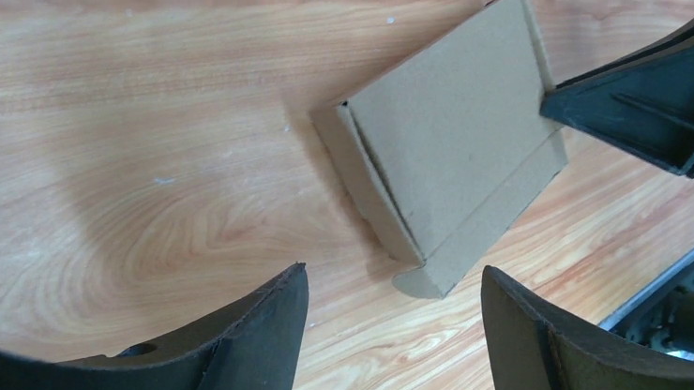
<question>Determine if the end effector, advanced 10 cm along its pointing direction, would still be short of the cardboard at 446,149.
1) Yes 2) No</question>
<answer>2</answer>
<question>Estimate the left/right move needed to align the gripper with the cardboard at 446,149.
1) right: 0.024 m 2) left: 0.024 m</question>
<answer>1</answer>
